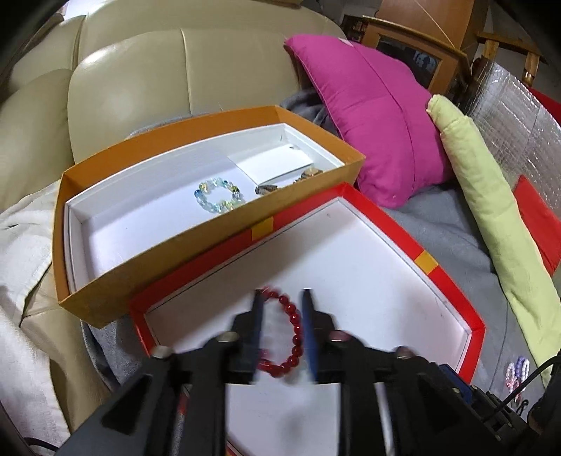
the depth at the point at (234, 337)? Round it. 3 inches
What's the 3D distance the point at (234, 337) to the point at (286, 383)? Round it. 4 inches
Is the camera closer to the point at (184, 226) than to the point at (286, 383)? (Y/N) N
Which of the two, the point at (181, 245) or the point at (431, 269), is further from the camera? The point at (431, 269)
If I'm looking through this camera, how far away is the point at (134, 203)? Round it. 8 inches
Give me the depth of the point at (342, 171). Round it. 9 inches
